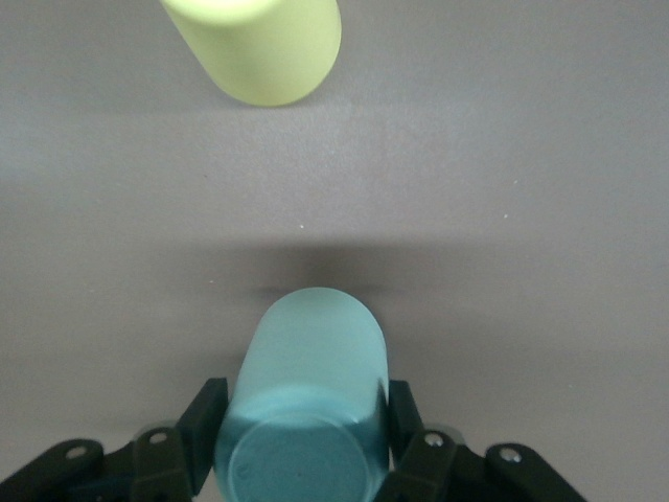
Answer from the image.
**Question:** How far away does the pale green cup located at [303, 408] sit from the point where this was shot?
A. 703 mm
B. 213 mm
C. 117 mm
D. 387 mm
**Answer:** C

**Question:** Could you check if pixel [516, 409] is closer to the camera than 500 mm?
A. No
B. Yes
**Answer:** B

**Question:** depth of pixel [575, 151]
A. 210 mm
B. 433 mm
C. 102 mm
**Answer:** A

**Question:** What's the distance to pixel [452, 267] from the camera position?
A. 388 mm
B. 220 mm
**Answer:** B

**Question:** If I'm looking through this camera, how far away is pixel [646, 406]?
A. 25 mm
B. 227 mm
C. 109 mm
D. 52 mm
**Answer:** B

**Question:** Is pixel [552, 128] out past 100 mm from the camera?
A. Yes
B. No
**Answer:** A

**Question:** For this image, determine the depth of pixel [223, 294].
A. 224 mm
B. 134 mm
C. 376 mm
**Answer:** A

